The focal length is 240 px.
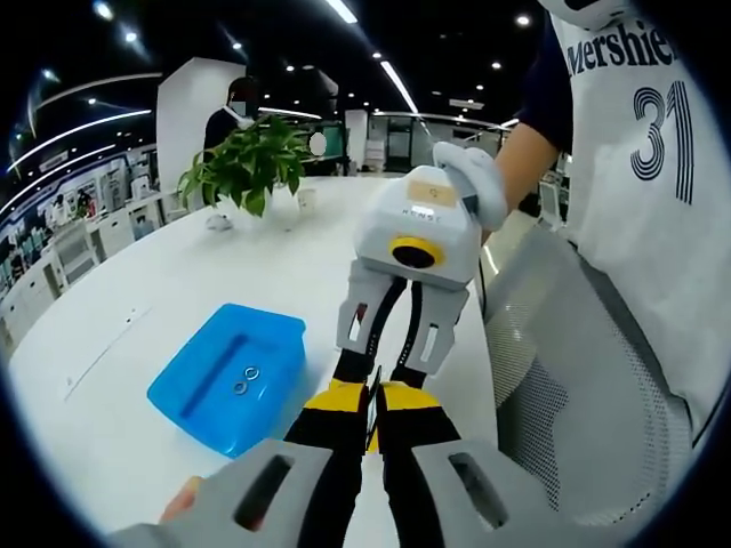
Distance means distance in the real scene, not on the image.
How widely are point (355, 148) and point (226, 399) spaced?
270.61 inches

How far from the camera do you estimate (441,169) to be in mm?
130

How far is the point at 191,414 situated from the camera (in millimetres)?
173

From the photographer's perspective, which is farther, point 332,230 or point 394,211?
point 332,230

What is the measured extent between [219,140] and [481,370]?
5.232 ft

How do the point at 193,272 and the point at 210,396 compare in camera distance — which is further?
the point at 193,272

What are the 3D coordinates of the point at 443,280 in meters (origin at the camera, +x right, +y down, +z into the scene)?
(0.047, 0.003, 0.147)

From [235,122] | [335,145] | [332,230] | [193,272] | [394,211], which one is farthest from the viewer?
[335,145]

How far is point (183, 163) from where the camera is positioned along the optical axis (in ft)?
7.295

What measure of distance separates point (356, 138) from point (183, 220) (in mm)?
6192

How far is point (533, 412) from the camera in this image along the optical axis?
19.1cm

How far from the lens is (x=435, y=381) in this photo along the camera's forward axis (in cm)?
24.6

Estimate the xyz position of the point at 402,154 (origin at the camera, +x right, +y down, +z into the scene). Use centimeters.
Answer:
(87.6, -321.1, 580.1)

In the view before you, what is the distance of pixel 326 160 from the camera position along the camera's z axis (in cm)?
168.7

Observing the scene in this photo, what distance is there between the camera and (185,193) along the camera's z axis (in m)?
0.469

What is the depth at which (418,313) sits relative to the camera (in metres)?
0.161

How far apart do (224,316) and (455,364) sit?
29.6 cm

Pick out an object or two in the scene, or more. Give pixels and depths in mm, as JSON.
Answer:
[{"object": "potted plant", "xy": [247, 164], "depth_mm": 470}]
